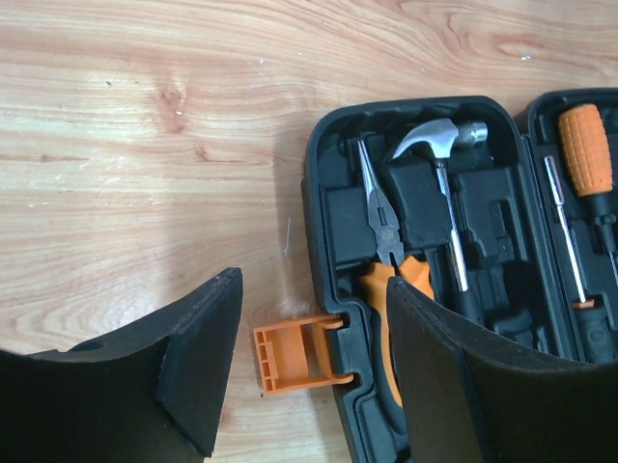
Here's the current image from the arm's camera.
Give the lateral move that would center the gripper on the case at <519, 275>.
right by 5.2 inches

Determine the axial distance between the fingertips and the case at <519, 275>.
2.2 inches

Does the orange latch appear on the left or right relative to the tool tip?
left

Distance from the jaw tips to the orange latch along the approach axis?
0.2 inches

